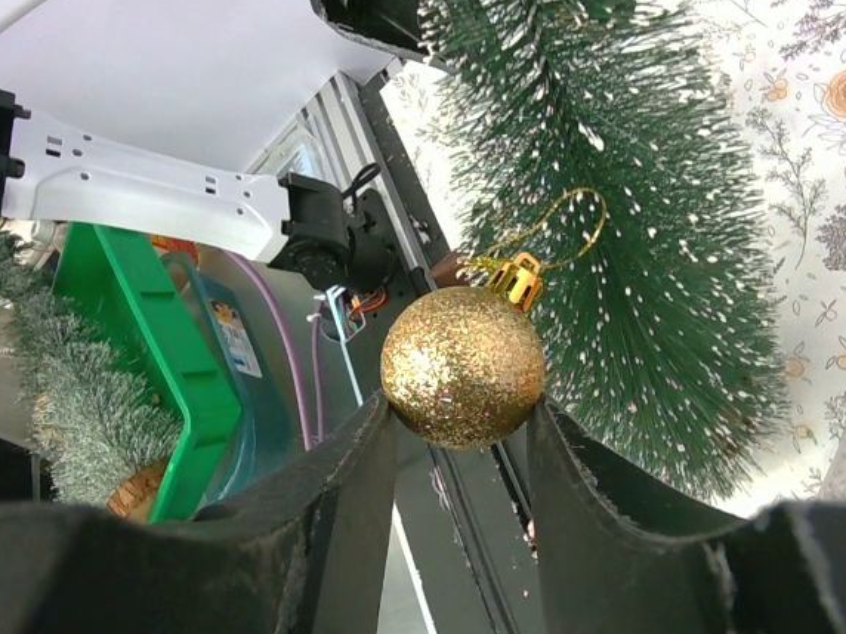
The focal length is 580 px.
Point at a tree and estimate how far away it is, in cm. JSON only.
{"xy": [580, 83], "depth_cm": 13.7}
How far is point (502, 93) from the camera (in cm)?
13.7
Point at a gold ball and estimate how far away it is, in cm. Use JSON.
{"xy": [462, 353], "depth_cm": 12.1}
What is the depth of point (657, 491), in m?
0.081
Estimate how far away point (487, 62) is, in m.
0.135
